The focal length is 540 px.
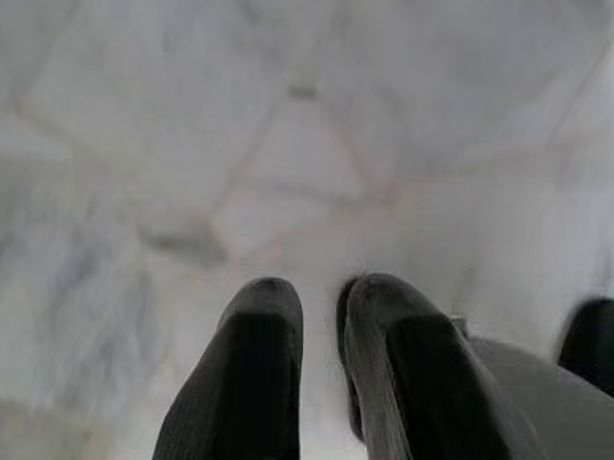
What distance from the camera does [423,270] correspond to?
0.67 metres

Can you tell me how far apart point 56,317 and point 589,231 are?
0.68 m

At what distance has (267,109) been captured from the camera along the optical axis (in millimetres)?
696

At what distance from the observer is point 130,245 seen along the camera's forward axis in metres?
0.69

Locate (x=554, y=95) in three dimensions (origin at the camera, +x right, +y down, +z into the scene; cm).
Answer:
(30.6, -16.6, 68.0)

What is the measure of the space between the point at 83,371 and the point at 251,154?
1.171ft

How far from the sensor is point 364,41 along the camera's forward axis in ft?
2.29

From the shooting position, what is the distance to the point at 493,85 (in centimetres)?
68.3

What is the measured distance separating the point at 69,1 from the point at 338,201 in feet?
1.56

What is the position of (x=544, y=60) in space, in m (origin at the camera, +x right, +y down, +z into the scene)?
(0.294, -0.209, 0.684)

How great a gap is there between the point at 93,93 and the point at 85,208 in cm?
15.5

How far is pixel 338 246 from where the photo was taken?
0.67 meters

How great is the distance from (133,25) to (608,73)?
0.61 m

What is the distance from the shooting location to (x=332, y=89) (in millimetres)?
694

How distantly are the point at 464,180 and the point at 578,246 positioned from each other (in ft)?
0.52

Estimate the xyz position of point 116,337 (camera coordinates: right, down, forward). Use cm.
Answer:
(-24.6, 13.9, 68.1)

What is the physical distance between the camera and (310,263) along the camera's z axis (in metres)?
0.67

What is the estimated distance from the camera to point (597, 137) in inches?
26.52
